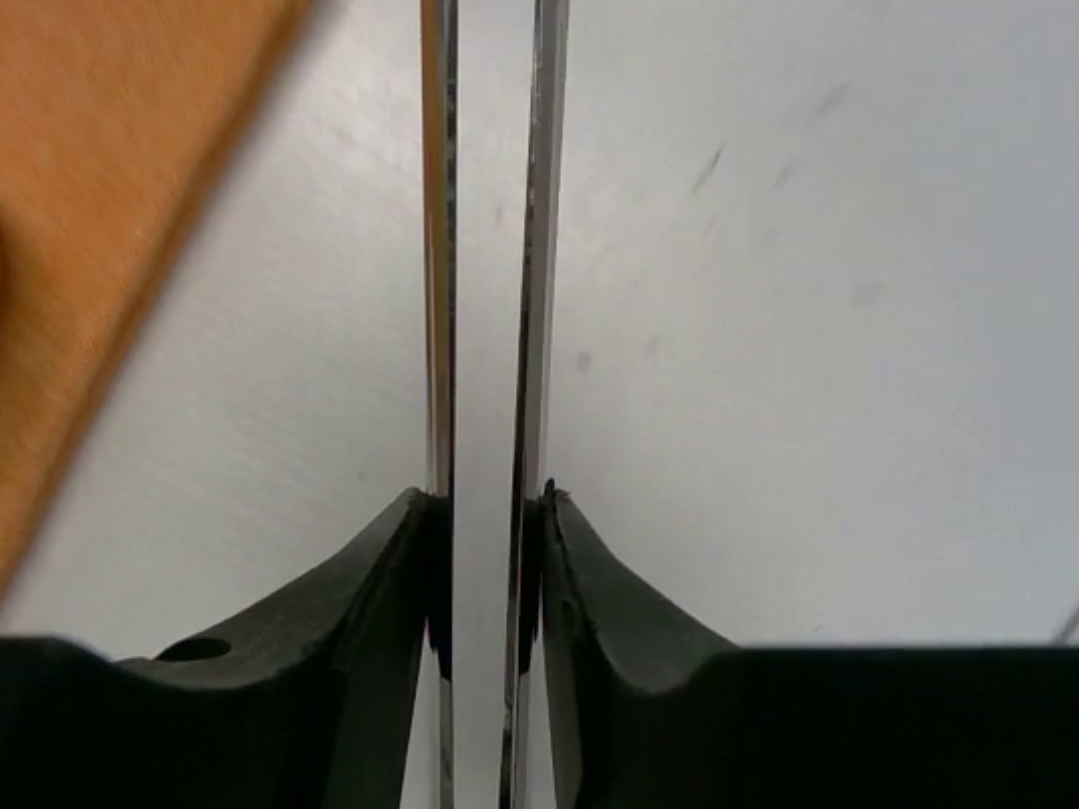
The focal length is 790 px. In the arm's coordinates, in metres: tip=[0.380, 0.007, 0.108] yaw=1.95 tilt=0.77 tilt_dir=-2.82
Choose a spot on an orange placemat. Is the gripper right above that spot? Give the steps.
Orange placemat: pixel (73, 65)
Going straight down, the gripper lands at: (480, 435)
Offset right in the image: about -0.111 m
Offset up in the image: about 0.105 m
Image right, in the arm's axes = (cos(yaw), sin(yaw)) = (cos(1.95), sin(1.95)) = (-0.370, 0.929)
Image up, in the arm's axes = (-sin(yaw), cos(yaw)) = (-0.929, -0.370)
Move = offset right * image right + offset up * image up = -0.111 * (-0.370, 0.929) + 0.105 * (-0.929, -0.370) = (-0.056, -0.142) m
New position = tip + move = (0.380, 0.007) + (-0.056, -0.142) = (0.324, -0.135) m
Distance to move = sqrt((-0.056)^2 + (-0.142)^2) = 0.153 m
Lined up (within 0.02 m)? 0.153 >= 0.02, so no
